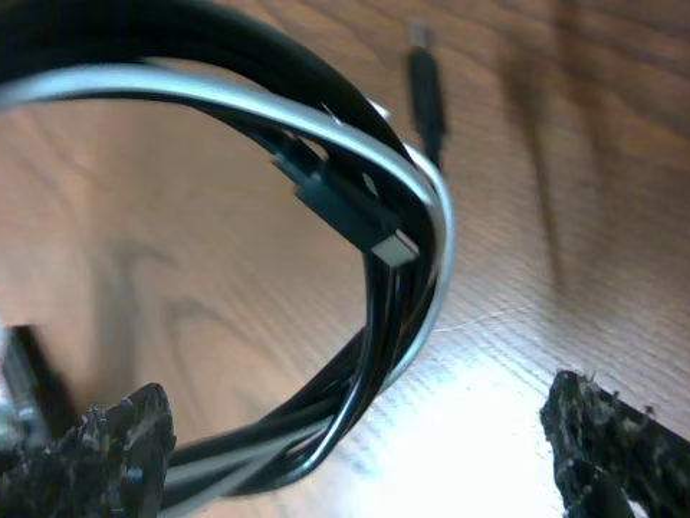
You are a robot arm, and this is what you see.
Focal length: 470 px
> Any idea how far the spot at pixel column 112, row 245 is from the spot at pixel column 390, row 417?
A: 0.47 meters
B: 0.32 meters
B: 0.32 meters
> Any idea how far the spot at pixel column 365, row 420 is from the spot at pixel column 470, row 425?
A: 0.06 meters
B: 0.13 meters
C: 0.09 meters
A: 0.06 meters
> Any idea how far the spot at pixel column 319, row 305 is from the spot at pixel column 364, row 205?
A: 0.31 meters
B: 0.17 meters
B: 0.17 meters
